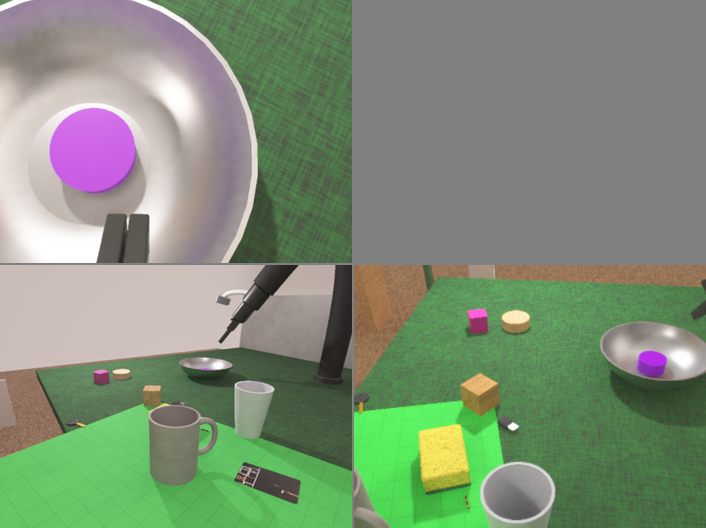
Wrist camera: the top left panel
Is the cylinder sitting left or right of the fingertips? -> Left
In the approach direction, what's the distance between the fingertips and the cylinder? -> 10.0 cm
